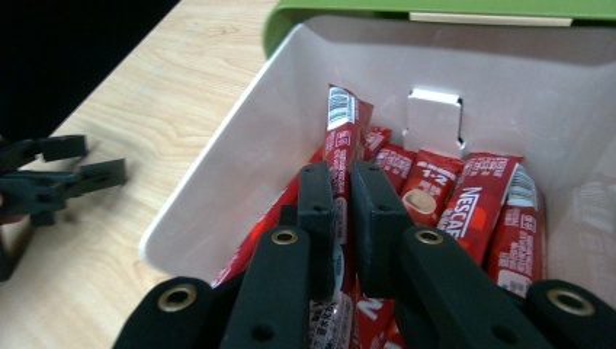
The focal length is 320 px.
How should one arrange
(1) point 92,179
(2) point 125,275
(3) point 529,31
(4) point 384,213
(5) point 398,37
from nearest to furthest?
(4) point 384,213 < (3) point 529,31 < (5) point 398,37 < (2) point 125,275 < (1) point 92,179

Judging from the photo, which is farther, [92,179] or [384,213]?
[92,179]

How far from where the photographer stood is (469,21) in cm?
10.8

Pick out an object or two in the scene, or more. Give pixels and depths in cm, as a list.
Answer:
- white box (217, 189): 13.6 cm

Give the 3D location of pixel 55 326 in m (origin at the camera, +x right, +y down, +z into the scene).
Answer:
(-0.194, 0.117, 0.241)

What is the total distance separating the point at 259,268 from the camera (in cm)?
6.2

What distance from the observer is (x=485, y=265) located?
0.120 meters

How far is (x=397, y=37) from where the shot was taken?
137mm

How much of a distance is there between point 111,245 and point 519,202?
11.67 inches

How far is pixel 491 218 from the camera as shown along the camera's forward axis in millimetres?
131

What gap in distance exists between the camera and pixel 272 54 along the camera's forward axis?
14.7cm

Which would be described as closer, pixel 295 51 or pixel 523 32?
pixel 523 32

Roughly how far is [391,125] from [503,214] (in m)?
0.078

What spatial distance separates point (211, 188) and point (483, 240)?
0.112 metres

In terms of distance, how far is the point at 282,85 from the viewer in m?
0.153

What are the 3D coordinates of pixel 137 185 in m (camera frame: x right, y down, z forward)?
(-0.162, 0.011, 0.299)

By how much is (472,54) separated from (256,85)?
0.091 meters

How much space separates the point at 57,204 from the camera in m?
0.243
